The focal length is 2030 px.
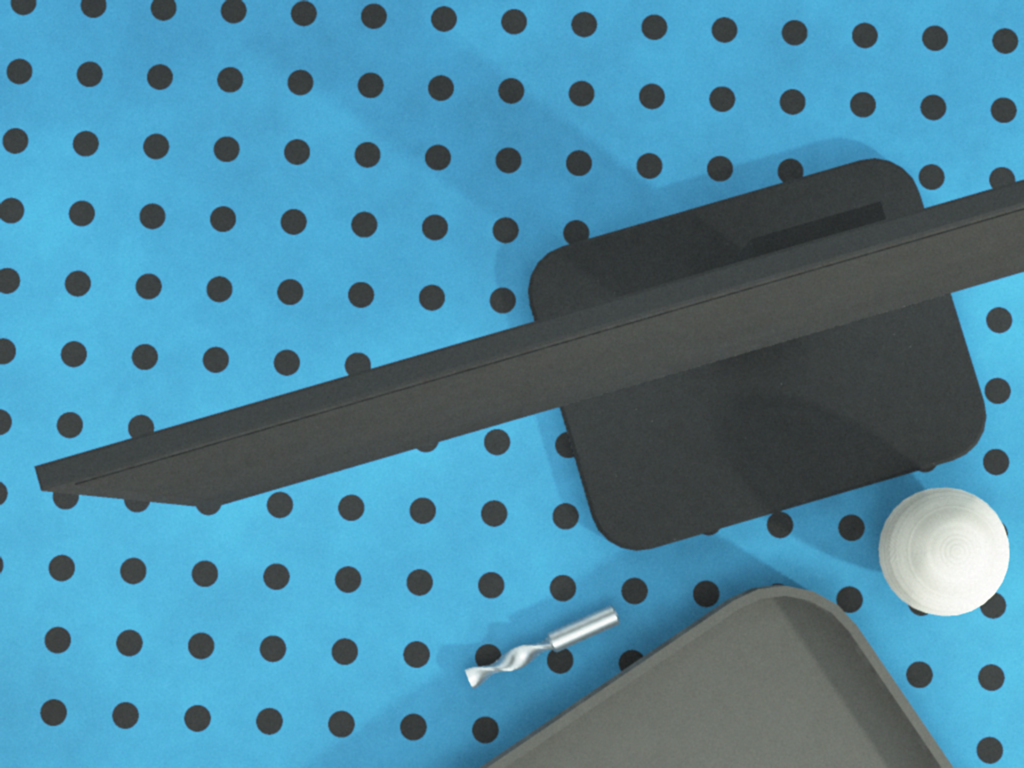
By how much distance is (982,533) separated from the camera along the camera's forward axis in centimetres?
103.0

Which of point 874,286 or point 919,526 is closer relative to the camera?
point 874,286

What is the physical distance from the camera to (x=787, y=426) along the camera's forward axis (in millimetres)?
1087

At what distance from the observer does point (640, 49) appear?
3.651 ft

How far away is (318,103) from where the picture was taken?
1110 millimetres

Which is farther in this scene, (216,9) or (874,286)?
(216,9)

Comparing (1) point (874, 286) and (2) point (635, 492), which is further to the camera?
(2) point (635, 492)

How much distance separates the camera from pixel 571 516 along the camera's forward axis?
3.587 feet

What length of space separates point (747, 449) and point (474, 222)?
7.58 inches

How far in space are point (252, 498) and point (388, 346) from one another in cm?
11.0

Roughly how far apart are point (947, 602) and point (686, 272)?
0.729ft

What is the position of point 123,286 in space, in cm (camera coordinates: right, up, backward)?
(-21.1, 5.3, -110.3)

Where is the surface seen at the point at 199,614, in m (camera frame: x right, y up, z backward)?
(-0.168, -0.124, -1.089)

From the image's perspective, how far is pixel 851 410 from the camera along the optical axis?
1088mm

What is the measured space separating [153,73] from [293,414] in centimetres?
53.3

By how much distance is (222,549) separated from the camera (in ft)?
3.58

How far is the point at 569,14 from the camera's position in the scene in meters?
1.11
